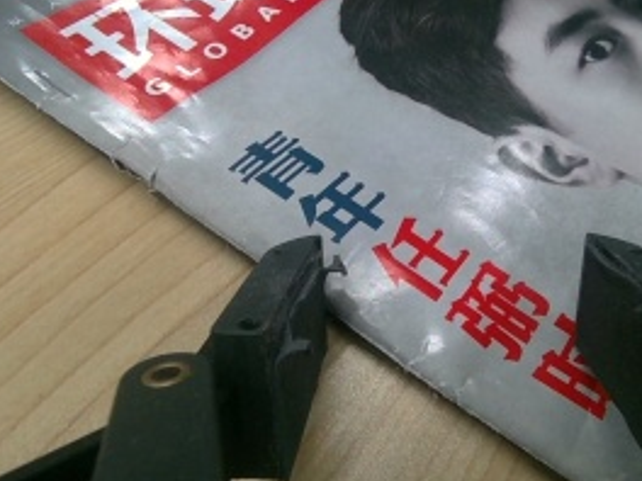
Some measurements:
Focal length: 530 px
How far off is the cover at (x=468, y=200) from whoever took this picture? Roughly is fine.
11 cm
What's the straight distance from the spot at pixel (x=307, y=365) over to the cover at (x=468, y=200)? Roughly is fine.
5 cm
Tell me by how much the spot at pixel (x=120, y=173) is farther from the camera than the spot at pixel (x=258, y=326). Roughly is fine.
7 cm
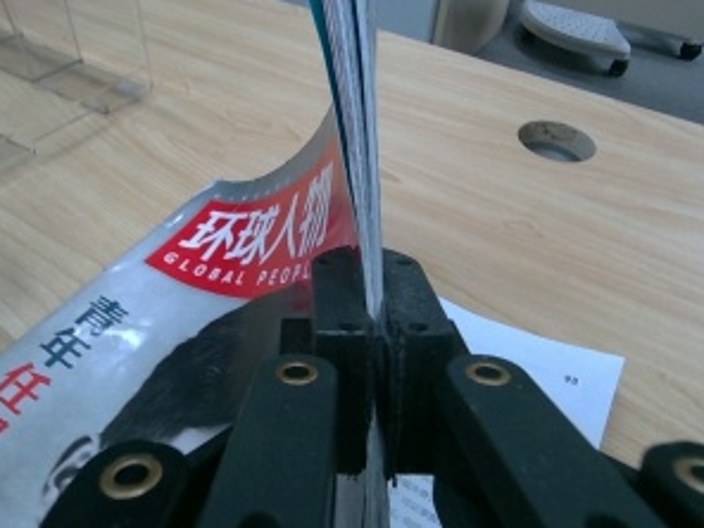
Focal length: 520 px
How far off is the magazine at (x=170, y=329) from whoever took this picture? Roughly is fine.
21 cm
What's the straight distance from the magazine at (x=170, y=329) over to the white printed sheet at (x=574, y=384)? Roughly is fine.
17 cm
